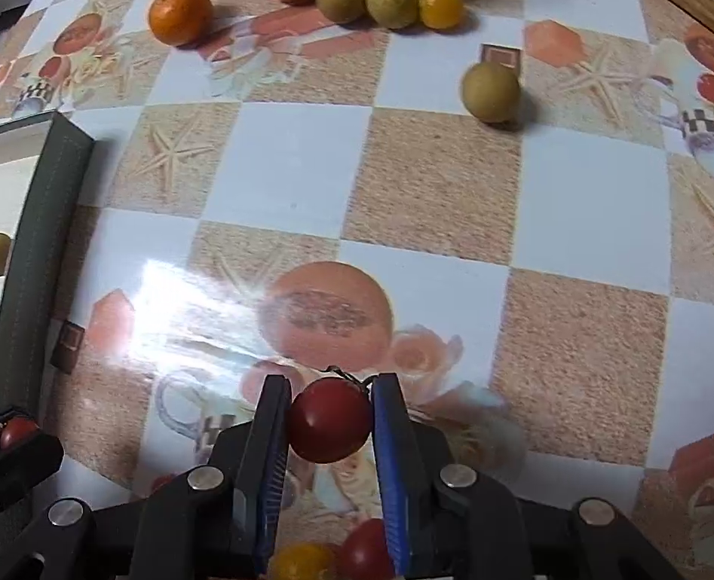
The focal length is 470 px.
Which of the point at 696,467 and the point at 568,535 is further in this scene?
the point at 696,467

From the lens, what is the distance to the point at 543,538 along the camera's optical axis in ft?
0.218

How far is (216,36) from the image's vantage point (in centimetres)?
22.7

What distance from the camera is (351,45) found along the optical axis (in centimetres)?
20.4

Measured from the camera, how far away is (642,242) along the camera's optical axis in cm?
15.5

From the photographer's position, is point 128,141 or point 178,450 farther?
point 128,141

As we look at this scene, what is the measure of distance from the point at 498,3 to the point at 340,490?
0.764 ft

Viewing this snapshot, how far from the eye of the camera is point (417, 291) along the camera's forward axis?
0.556ft

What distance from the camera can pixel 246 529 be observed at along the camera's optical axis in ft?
0.221

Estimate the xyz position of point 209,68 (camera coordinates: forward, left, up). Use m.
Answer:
(0.221, 0.079, 0.120)

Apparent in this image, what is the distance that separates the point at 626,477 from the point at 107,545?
16.0 cm

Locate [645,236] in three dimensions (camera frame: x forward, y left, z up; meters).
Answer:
(0.155, -0.113, 0.019)

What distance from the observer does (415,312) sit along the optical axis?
0.550 feet

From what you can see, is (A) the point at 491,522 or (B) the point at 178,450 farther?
(B) the point at 178,450

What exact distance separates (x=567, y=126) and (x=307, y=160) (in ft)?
0.370

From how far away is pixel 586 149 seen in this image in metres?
0.168

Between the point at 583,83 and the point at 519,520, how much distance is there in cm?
18.5
